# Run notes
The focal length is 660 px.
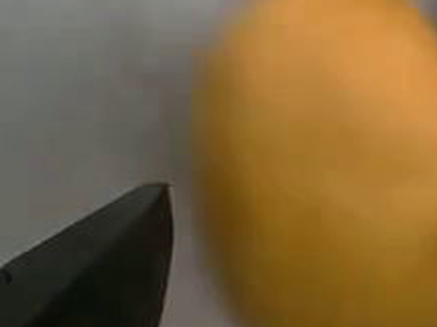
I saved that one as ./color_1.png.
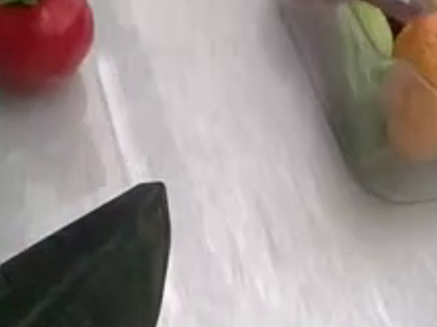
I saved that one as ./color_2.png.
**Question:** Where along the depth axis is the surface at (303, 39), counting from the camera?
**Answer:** Around 48cm.

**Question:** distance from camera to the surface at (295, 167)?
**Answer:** Around 42cm.

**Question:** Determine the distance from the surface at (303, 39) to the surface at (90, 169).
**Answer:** Around 19cm.

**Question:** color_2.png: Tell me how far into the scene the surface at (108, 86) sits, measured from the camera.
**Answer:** Around 43cm.

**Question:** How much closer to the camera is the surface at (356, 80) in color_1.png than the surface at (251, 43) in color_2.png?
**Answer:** 38cm.

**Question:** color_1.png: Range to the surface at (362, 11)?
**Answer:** Around 11cm.

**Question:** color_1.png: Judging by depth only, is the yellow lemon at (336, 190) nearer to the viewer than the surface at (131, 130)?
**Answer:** Yes.

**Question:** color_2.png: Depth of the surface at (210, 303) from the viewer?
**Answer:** Around 35cm.

